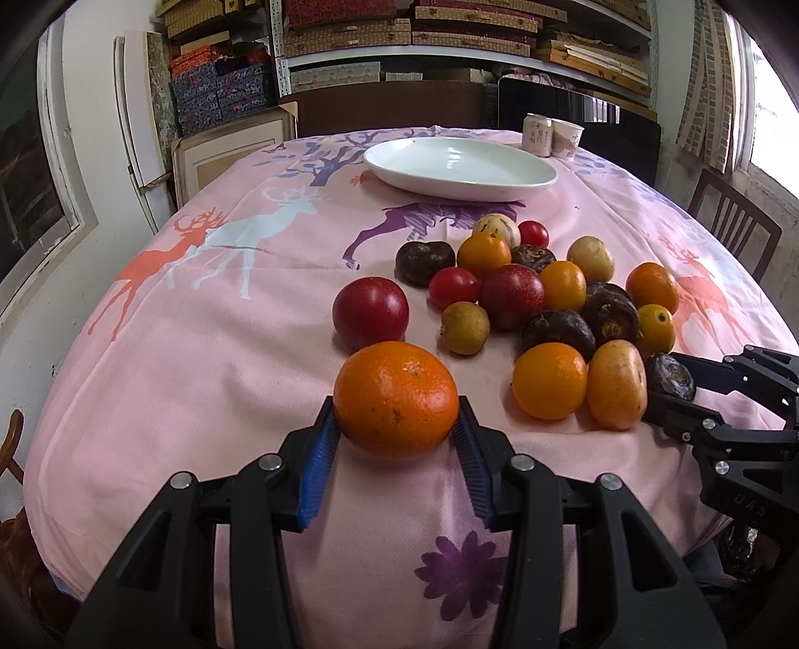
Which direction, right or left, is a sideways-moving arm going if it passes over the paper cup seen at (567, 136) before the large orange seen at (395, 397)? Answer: left
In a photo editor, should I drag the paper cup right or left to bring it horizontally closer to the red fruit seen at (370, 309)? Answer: left
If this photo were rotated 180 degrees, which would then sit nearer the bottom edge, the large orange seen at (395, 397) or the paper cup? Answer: the paper cup
